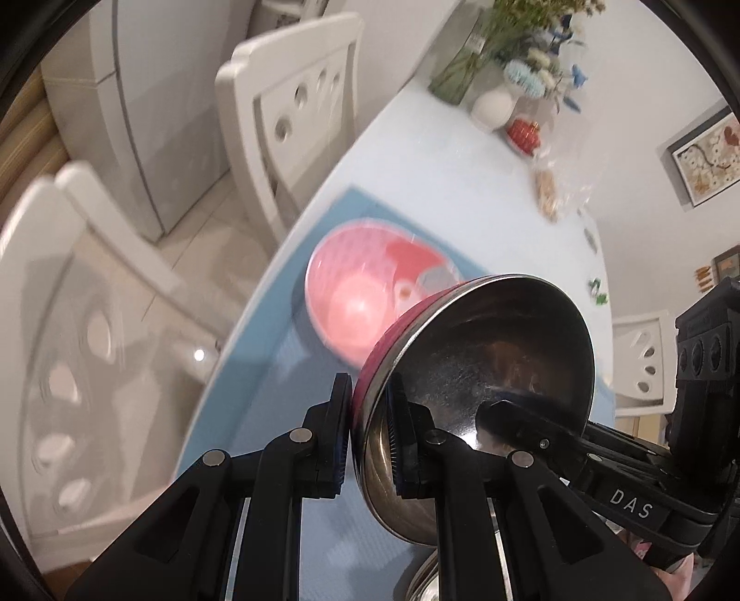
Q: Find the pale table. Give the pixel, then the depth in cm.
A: <444, 167>, 43 centimeters
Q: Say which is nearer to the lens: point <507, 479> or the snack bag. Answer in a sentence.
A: Point <507, 479> is in front.
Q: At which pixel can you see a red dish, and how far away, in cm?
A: <525, 132>, 53 centimeters
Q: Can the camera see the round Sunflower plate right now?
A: No
